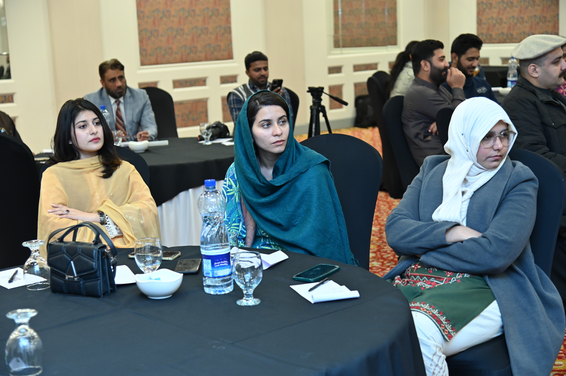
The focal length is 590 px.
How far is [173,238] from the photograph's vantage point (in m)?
3.76

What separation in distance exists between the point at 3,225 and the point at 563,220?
279 centimetres

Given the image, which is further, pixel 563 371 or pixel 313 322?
pixel 563 371

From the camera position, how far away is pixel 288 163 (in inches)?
94.0

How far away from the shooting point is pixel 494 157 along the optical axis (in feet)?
6.80

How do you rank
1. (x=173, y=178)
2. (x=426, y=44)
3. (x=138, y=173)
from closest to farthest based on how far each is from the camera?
(x=138, y=173), (x=173, y=178), (x=426, y=44)

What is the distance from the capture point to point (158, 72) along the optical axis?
23.7ft

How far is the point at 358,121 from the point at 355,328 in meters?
8.15

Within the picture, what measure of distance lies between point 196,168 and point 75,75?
3356mm

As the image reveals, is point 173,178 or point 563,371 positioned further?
point 173,178

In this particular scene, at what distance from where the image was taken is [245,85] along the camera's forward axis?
5.31 metres

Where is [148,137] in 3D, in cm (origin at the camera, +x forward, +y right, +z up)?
(461, -105, 39)

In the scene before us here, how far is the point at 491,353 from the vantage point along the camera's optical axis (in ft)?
6.02

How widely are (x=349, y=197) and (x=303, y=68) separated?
6233mm

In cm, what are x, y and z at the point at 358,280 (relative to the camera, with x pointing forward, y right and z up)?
(167, 21, -26)

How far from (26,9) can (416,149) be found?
424 cm

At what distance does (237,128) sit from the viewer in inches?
96.3

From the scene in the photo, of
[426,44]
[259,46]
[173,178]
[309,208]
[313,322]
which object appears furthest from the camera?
[259,46]

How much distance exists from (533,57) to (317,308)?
2.14 meters

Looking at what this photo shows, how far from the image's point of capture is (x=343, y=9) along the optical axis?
29.9 ft

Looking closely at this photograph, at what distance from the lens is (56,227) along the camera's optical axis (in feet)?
8.21

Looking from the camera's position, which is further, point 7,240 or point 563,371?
point 7,240

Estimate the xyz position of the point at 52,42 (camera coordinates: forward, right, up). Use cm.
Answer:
(618, -241, 152)
